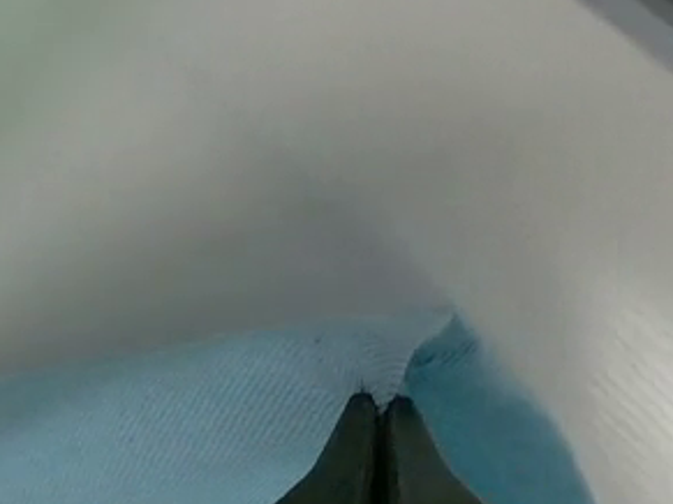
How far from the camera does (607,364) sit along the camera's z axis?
0.270m

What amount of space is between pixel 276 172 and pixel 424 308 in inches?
2.59

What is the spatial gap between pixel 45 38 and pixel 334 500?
0.261m

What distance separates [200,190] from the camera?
0.304 metres

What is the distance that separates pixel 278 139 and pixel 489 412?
0.111 m

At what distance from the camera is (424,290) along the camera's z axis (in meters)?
0.285

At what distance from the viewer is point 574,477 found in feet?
0.885

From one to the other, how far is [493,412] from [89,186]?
155 mm

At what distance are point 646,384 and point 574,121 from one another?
0.274 ft

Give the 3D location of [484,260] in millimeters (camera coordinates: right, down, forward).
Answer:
(46, 3, 281)

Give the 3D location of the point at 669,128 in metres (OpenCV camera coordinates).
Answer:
(0.101, -0.038, 0.271)

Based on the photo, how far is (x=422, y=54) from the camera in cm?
28.9

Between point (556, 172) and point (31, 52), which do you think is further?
point (31, 52)

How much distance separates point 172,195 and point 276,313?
0.053 meters

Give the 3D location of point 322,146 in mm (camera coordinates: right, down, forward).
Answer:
(-4, -34, 295)

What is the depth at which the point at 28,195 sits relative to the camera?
31.8cm

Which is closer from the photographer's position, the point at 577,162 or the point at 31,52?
the point at 577,162

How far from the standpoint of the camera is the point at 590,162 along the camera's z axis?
27.5 centimetres

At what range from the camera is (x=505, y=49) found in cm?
28.3

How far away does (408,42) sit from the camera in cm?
29.1
